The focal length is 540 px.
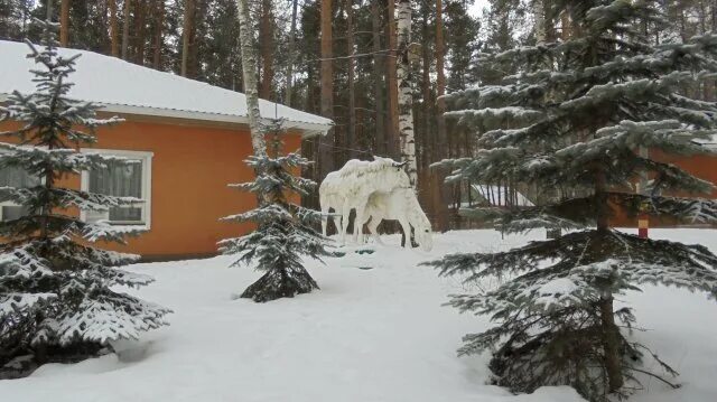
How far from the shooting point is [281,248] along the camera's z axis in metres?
6.38

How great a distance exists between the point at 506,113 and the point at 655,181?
1187 millimetres

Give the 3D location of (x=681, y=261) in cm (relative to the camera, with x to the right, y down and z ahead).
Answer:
(212, 40, 352)

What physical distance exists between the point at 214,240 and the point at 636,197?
9.29 m

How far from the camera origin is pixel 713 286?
3121mm

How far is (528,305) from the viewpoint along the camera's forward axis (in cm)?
318

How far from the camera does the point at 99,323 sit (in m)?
4.09

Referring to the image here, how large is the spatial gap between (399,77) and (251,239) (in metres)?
6.47

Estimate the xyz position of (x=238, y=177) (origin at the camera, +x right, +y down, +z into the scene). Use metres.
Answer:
(-2.69, -0.53, 11.96)

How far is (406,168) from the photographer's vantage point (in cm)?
1147

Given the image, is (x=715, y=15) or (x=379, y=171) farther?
(x=715, y=15)

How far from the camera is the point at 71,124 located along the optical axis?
466 cm

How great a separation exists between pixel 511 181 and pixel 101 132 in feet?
29.2

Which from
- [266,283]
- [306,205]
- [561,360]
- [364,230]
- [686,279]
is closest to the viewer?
[686,279]

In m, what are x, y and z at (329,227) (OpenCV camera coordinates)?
(-0.84, 0.79, 15.73)

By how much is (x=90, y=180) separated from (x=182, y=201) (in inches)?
69.8

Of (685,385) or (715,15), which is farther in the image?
(715,15)

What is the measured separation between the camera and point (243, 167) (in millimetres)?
12039

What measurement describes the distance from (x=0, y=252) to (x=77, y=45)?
65.7ft

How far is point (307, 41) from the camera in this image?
21234 mm

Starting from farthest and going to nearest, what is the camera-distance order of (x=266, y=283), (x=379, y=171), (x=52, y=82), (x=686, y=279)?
(x=379, y=171)
(x=266, y=283)
(x=52, y=82)
(x=686, y=279)

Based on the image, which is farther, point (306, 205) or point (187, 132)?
point (306, 205)

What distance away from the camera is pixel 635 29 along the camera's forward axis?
4016 mm
